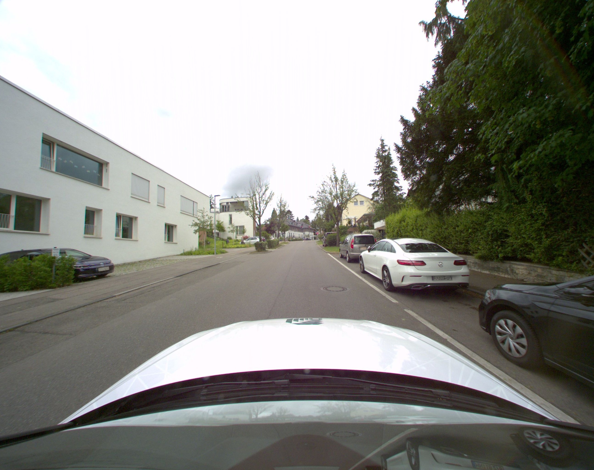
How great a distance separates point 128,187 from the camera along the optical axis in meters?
17.2

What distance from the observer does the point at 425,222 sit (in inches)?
432

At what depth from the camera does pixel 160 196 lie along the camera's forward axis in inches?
832

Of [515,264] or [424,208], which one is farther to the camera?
[424,208]

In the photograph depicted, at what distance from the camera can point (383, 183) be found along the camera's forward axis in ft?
71.2

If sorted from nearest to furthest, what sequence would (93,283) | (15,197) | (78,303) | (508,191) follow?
(78,303), (508,191), (93,283), (15,197)

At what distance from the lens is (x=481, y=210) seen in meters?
7.41

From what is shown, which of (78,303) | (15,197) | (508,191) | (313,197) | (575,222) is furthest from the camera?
(313,197)

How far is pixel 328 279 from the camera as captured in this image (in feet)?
25.4

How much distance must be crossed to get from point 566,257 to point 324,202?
19687 mm

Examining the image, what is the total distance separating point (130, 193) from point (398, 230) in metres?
20.1

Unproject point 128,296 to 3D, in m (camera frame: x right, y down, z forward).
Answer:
(-5.18, 1.85, 6.66)

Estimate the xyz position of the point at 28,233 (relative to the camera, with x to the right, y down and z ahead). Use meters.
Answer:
(-13.34, -0.02, 10.87)

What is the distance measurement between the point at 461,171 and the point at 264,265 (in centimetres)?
976

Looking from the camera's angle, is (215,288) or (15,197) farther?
(15,197)

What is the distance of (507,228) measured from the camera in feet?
21.4

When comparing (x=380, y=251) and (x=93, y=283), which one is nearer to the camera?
(x=380, y=251)

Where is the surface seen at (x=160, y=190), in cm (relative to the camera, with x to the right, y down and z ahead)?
(-1341, -402, 2120)

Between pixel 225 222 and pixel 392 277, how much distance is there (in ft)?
177

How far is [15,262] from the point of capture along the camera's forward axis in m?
8.24

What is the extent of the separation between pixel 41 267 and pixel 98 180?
33.9 ft

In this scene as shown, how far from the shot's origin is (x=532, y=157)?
14.5ft

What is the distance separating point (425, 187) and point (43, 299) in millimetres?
13861
